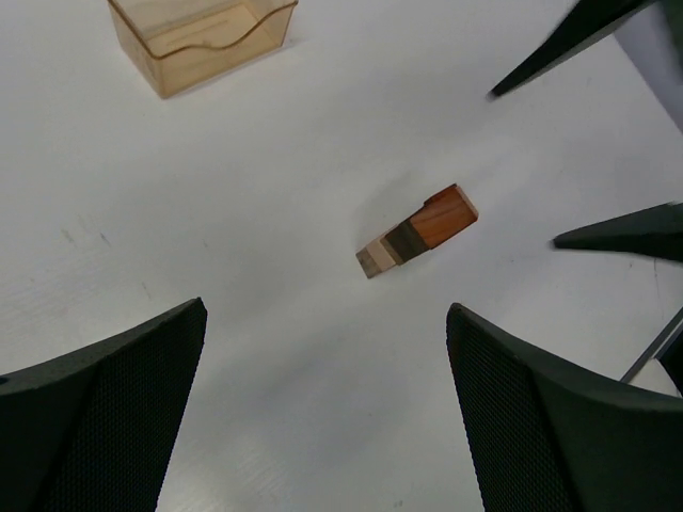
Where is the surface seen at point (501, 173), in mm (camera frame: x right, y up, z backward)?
(203, 108, -525)

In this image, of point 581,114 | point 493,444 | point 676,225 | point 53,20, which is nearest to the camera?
point 493,444

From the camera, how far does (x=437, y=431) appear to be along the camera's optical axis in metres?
0.415

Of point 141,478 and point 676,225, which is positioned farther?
point 676,225

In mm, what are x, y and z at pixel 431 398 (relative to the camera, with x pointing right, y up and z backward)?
(93, -142, -422)

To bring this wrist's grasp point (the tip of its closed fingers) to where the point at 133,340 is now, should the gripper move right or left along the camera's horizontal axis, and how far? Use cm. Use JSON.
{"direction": "left", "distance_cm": 4.5}

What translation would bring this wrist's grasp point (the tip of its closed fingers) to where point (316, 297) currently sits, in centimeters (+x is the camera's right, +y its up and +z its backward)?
(-1.7, -2.0, -26.1)

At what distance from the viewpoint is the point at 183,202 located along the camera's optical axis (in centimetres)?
39.2

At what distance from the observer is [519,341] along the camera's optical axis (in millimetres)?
102

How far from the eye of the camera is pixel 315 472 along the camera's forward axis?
37.0cm

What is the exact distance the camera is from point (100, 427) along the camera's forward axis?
8.5 cm

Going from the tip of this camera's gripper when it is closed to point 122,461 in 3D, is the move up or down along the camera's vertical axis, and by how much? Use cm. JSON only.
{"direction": "down", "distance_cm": 2.8}

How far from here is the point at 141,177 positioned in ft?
1.266

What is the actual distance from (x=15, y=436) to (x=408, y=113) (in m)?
0.501

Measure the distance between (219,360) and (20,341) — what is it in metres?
0.153

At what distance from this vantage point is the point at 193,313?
136mm

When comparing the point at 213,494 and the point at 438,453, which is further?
the point at 438,453

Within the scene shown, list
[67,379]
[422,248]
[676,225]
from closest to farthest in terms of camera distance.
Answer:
1. [67,379]
2. [676,225]
3. [422,248]

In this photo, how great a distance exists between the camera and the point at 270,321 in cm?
39.1

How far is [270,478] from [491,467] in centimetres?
30.6

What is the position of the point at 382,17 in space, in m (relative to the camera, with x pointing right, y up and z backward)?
(0.054, 0.307, -0.527)

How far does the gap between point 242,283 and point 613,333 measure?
0.458m

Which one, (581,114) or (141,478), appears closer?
(141,478)

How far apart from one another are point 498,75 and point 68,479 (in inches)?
24.86

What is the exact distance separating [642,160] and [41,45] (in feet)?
2.534

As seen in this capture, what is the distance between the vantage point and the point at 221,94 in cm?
43.2

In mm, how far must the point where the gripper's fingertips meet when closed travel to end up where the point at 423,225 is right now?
194
